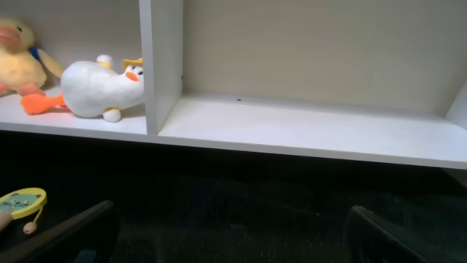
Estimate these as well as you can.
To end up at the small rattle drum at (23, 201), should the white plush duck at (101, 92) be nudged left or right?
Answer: left
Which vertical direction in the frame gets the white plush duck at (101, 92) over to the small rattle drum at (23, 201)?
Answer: down
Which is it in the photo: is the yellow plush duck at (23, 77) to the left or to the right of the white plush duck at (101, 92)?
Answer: left
